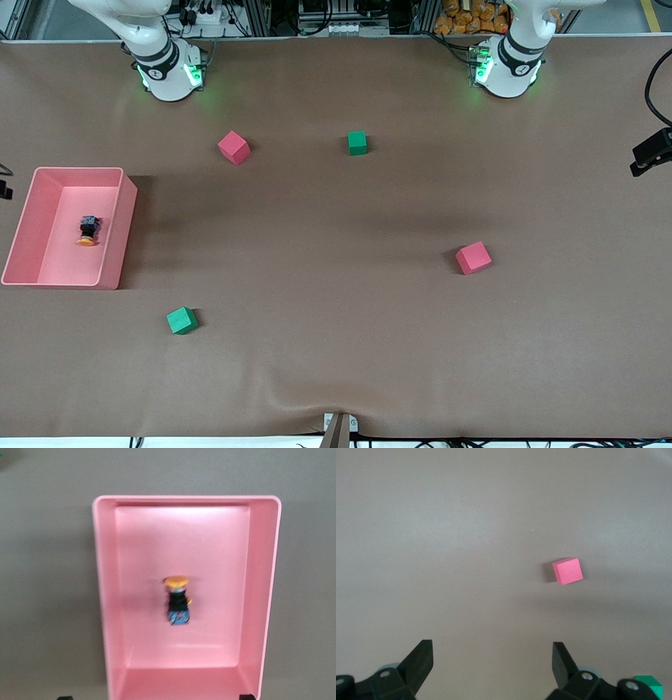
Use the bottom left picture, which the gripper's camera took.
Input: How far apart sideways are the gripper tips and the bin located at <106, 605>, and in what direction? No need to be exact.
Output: Left: 9 centimetres
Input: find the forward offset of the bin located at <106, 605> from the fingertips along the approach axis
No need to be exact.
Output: 26 centimetres
